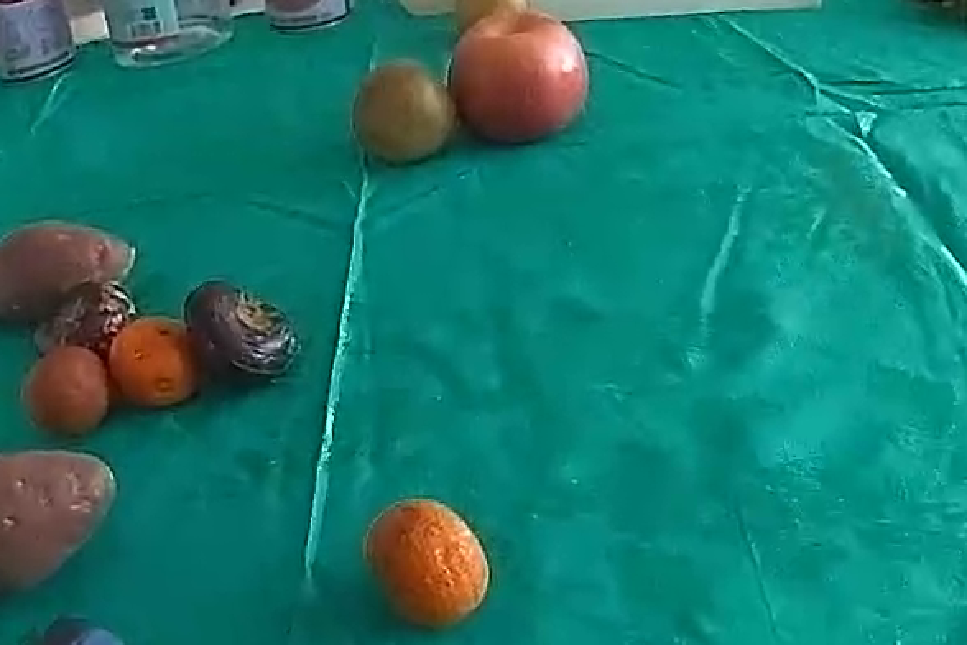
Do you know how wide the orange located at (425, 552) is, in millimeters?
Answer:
Around 27 millimeters across.
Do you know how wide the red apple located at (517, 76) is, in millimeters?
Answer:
Around 66 millimeters across.
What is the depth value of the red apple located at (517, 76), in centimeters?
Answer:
The depth is 45.8 centimeters.
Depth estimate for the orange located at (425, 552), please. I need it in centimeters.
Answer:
Maybe 23.8 centimeters.
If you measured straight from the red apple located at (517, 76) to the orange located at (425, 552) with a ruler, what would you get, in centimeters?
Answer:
About 28.0 centimeters, straight-line.
